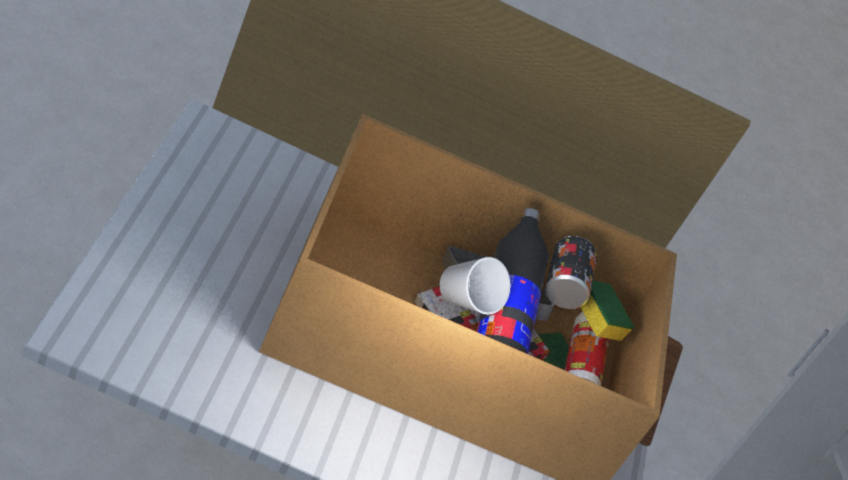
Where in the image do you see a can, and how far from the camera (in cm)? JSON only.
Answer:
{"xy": [571, 272], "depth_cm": 236.7}

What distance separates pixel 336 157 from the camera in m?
3.140

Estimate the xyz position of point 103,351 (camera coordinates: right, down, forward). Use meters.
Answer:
(-0.488, 0.170, 2.191)

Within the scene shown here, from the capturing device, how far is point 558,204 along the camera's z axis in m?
2.487

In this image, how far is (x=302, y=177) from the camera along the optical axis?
2.636 metres

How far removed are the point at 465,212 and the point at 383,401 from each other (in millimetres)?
406

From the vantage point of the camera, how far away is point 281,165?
8.654 feet

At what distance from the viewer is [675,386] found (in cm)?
386.2

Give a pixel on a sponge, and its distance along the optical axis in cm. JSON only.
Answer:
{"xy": [606, 312], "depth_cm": 242.7}

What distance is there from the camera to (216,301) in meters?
2.346

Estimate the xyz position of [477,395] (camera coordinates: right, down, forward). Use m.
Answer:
(0.084, 0.244, 2.261)

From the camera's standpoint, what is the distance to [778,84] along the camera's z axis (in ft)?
17.060

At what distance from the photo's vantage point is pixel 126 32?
4055 mm

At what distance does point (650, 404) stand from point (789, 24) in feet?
11.947

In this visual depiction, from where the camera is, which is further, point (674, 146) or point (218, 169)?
point (674, 146)

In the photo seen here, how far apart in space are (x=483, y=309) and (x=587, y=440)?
0.866 feet

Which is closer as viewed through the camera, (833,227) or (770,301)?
(770,301)

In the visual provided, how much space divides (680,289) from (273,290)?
79.31 inches

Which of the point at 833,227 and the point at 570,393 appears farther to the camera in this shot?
the point at 833,227
